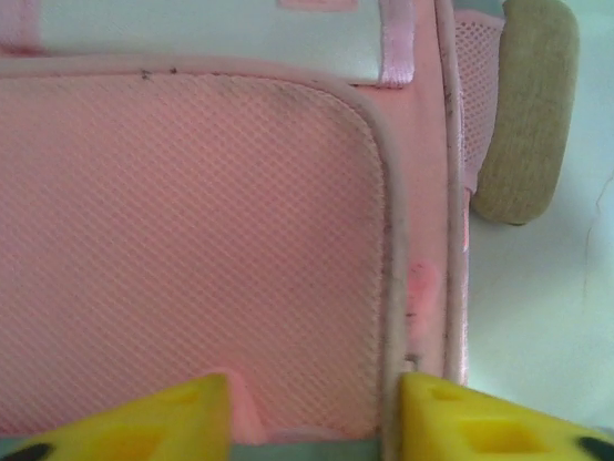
The point at column 41, row 244 and the point at column 505, row 338 differ in depth, and the closer of them is the point at column 41, row 244.
A string stretched from the point at column 208, row 262 to the point at column 135, row 390 would measure 3.0 centimeters.
In the real scene, the point at column 364, row 188 and the point at column 505, row 338 are separated by 24.9 centimeters, point to point.
The distance between the lens and the point at column 364, row 188 is 9.3 centimeters.
In this image, the depth of the point at column 135, row 390 is roughly 8.8 centimeters.
The vector from the point at column 31, row 319 to the point at column 223, row 122 has a length of 5.7 centimeters.
The distance between the lens and the point at column 223, row 122 is 9.5 centimeters.
